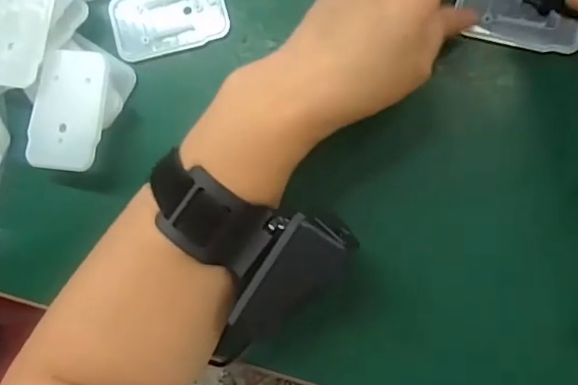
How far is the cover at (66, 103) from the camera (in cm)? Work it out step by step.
Edge pixels: (77, 50), (61, 171)
Real size ≈ 6.9 cm
Size in pixels = √((77 - 61)² + (171 - 50)²) = 122 px
Focal length ≈ 550 px
Distance from the camera = focal length · real size / size in pixels = 550 · 6.9 / 122 = 31.1 cm
